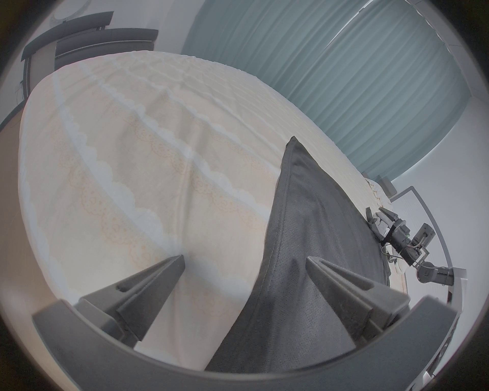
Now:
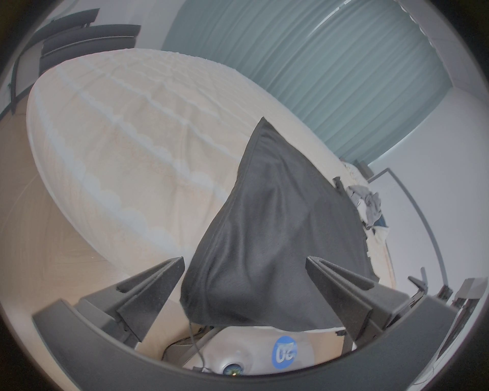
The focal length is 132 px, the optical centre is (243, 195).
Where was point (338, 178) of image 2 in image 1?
[368, 209]
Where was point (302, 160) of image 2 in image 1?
[336, 192]
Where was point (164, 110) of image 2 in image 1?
[159, 133]
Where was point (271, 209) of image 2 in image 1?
[305, 292]
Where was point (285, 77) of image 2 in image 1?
[307, 86]
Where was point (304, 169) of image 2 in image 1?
[339, 207]
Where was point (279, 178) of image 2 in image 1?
[316, 233]
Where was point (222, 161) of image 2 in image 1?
[242, 223]
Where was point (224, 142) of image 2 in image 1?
[246, 183]
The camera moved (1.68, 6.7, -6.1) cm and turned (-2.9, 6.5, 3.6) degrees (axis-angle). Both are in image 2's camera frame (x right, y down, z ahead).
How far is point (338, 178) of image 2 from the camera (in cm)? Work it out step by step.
Same point in image 1: (368, 209)
Lens distortion: too large to triangulate
Depth by eye ≈ 51.4 cm
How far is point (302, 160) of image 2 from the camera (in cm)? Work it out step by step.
Same point in image 1: (336, 192)
Lens distortion: too large to triangulate
Depth by eye ≈ 36.2 cm
